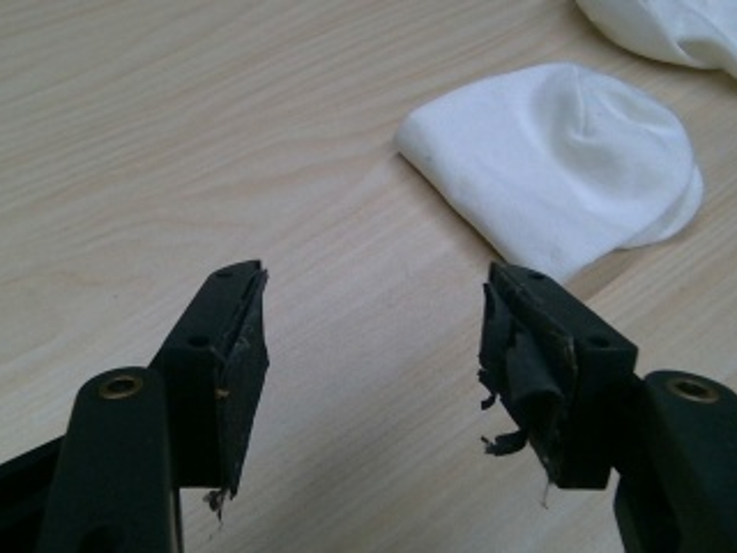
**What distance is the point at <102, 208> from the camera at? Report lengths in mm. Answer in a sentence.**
Looking through the camera, the point at <102, 208> is about 172 millimetres away.

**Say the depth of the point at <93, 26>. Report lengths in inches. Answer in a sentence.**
Looking through the camera, the point at <93, 26> is about 9.1 inches away.

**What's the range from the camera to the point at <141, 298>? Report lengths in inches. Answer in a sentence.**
The point at <141, 298> sits 6.0 inches from the camera.

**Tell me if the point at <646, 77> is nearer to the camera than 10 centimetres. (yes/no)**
no

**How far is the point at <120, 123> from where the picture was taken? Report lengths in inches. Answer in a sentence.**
Measured from the camera, the point at <120, 123> is 7.7 inches away.

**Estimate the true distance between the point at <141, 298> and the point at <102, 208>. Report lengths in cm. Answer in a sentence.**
Taking depth into account, the point at <141, 298> and the point at <102, 208> are 4.3 centimetres apart.

